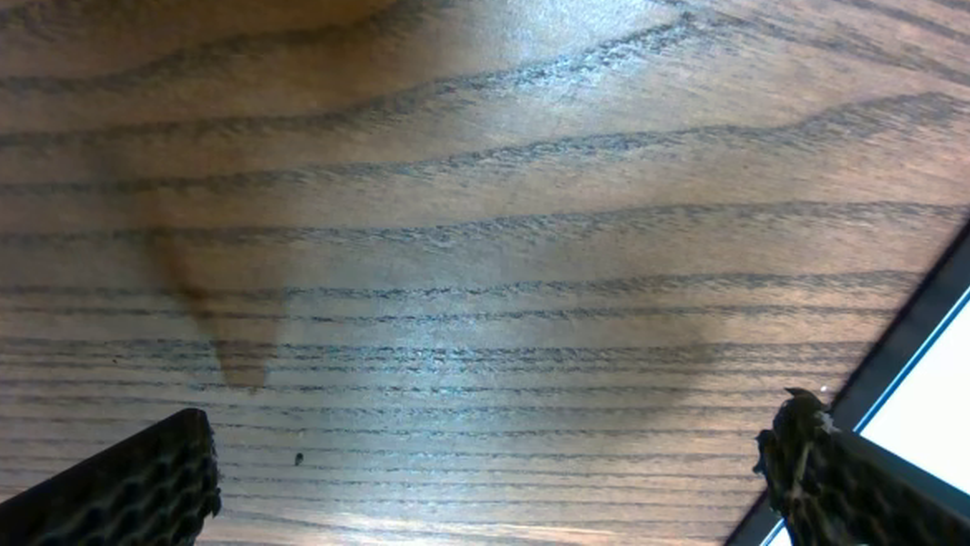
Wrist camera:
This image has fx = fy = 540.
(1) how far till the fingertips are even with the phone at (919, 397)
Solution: about 0.025 m
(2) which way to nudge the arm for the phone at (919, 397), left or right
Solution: right
